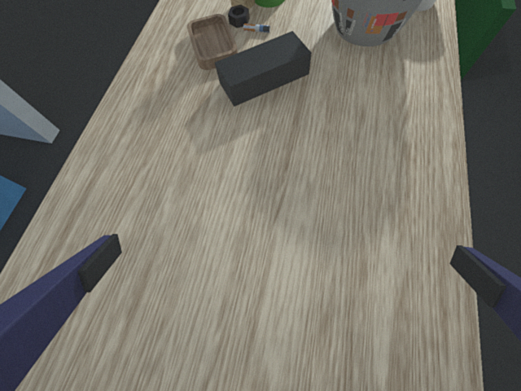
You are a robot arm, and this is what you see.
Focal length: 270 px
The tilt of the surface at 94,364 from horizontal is 0 deg.
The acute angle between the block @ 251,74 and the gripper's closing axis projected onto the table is 29 deg.
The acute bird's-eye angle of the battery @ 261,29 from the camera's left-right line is 12 deg.
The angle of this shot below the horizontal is 66 deg.
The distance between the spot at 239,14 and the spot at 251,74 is 18.3 cm.
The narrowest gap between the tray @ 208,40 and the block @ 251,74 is 2.9 cm.
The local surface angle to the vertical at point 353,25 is 14 deg.
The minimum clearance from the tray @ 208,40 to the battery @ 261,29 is 2.3 cm.
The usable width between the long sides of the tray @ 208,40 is 5.4 cm.
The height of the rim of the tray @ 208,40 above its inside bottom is 1.2 cm.
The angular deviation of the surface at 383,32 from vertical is 17 deg.
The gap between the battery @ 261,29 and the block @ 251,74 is 5.8 cm.
